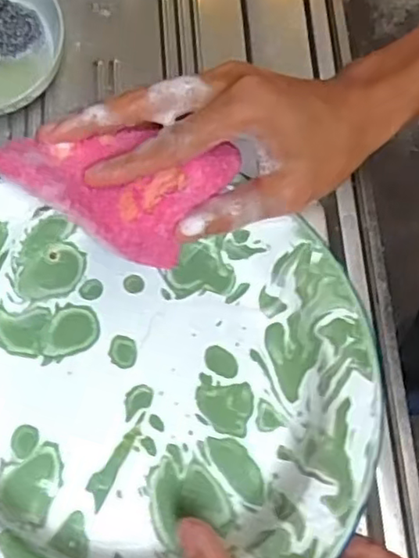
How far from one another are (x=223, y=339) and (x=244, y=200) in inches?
2.76

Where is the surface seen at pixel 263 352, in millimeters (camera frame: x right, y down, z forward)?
(27, 37, 319)

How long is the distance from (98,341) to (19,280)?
0.155 ft

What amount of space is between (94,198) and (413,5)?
56.50 inches

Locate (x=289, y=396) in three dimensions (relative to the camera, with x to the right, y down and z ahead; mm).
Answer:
(39, 57, 315)

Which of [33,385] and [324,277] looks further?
[324,277]

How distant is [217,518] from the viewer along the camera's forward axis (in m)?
0.283

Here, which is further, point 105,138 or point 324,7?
point 324,7

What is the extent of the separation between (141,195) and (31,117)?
1.100ft

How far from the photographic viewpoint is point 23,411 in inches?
10.75

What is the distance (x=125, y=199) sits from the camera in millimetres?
295

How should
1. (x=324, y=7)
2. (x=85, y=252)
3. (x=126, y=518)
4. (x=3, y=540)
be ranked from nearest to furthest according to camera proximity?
(x=3, y=540)
(x=126, y=518)
(x=85, y=252)
(x=324, y=7)

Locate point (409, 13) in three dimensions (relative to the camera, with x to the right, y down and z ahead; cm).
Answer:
(48.0, -63.7, 146.4)

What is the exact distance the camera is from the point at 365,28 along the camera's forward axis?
1.465 meters

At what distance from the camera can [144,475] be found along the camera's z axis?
0.913ft

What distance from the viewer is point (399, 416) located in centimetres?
52.4

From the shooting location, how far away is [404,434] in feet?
1.709

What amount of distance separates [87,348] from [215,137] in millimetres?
114

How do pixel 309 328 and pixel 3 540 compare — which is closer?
pixel 3 540

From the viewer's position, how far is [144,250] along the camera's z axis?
29.6 cm

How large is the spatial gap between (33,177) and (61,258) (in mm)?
50

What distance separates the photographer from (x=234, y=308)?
0.323m

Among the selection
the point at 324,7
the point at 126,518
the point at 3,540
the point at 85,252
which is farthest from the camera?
the point at 324,7
